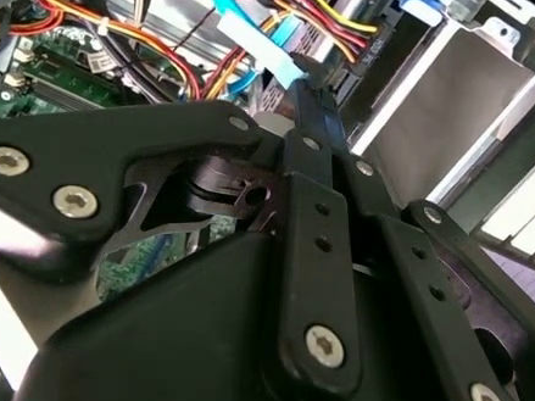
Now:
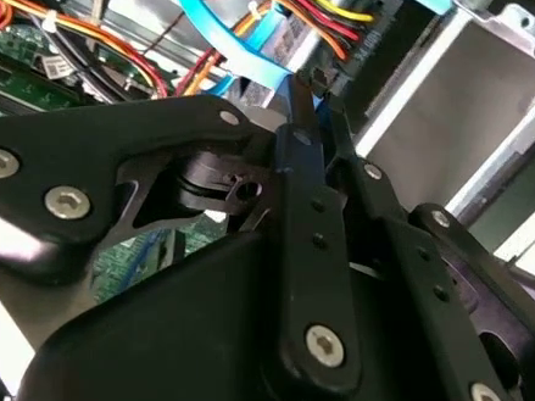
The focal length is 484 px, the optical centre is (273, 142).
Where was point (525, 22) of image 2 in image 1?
[504, 31]
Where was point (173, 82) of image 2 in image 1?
[203, 77]
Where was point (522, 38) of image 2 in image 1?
[501, 44]
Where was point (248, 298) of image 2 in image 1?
on the gripper
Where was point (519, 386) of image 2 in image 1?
on the gripper
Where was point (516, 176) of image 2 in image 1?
[496, 159]
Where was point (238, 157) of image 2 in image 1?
moved
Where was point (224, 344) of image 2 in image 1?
on the gripper
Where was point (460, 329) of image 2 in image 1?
on the gripper
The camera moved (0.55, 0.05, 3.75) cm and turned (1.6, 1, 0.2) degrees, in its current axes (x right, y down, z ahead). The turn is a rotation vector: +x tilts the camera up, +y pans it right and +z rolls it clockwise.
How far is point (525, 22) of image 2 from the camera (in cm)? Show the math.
In image 1: (504, 31)
Lens distortion: small
Without the rotation = (504, 31) rotated by (-1.6, -1, -0.2) degrees = (492, 45)
Disparity in x = 492 - 525 = -33 px
Pixels from centre = 492 - 273 = 219 px
Depth = (focal length * move right - pixels from centre * move ahead) / disparity = (484 * 0.55 - 219 * 3.75) / (-33) = (266.2 - 821.25) / (-33) = -555.05 / (-33) = 16.8 cm
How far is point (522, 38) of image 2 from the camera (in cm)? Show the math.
In image 1: (501, 44)
Lens distortion: small
Without the rotation = (501, 44) rotated by (-1.6, -1, -0.2) degrees = (489, 58)
Disparity in x = 489 - 522 = -33 px
Pixels from centre = 489 - 273 = 216 px
Depth = (focal length * move right - pixels from centre * move ahead) / disparity = (484 * 0.55 - 216 * 3.75) / (-33) = (266.2 - 810) / (-33) = -543.8 / (-33) = 16.5 cm
